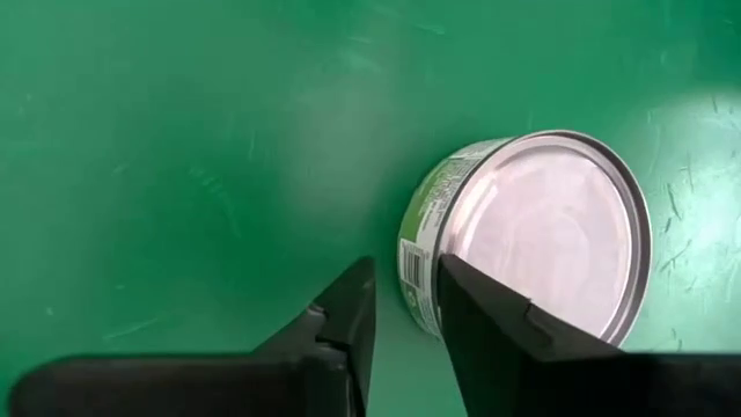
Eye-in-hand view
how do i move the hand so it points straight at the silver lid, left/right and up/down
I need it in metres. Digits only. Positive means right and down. (+0.05, -0.01)
